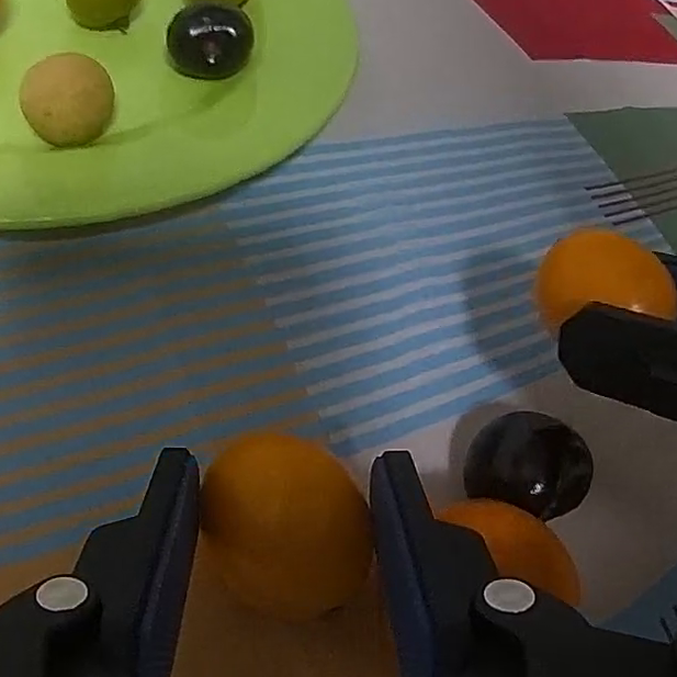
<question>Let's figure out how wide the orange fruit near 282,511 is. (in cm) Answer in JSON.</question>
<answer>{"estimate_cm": 3.0}</answer>
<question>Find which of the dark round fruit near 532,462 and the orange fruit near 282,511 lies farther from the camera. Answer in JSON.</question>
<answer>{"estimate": "dark round fruit"}</answer>
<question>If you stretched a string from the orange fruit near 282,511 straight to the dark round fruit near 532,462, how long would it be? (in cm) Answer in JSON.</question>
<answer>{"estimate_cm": 5.9}</answer>
